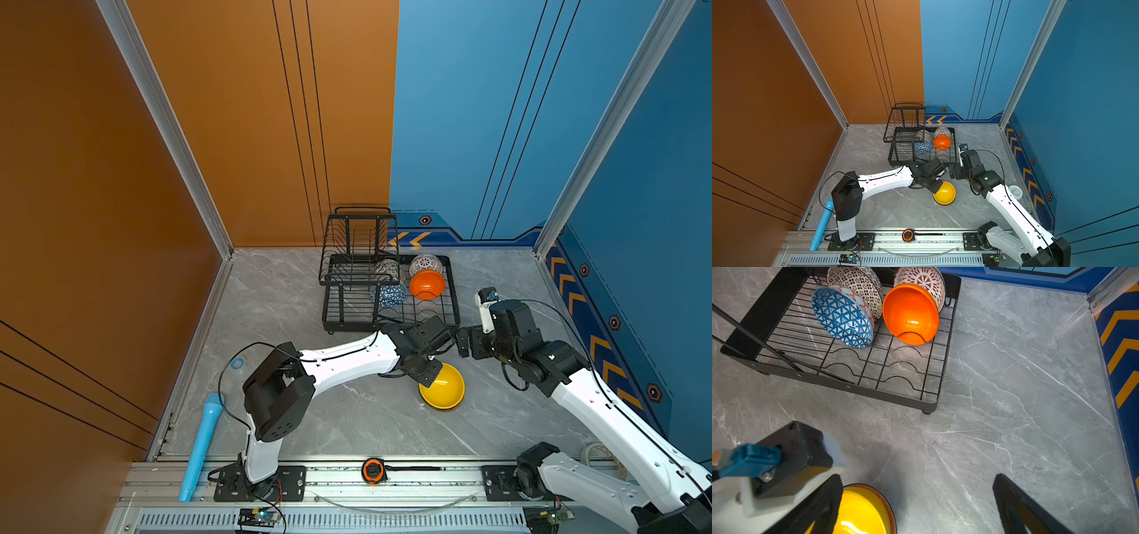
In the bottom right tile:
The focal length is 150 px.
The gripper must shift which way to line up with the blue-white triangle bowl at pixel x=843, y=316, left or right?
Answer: left
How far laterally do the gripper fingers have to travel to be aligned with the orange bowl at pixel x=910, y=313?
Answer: 2.5 cm to the left
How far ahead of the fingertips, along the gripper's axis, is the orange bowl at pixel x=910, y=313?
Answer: about 30.1 cm
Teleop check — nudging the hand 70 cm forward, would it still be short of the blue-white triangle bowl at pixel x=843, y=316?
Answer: no
